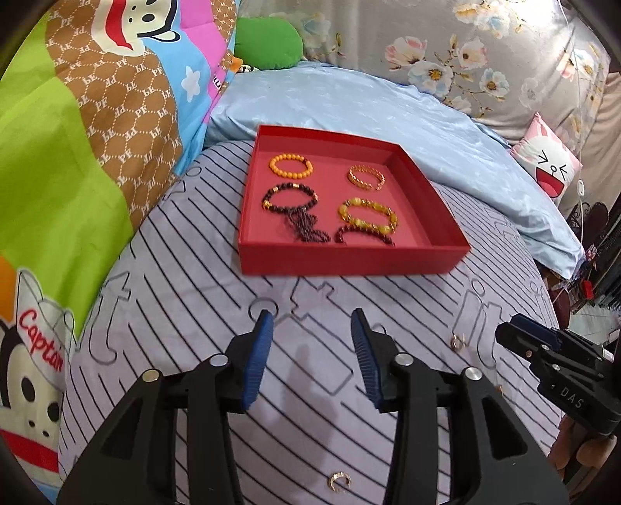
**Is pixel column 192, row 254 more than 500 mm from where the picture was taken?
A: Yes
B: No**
B: No

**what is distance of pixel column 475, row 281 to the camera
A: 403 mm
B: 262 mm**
B: 262 mm

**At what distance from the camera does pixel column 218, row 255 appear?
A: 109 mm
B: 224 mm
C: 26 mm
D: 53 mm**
B: 224 mm

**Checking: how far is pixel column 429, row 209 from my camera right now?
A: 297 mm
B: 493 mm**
A: 297 mm

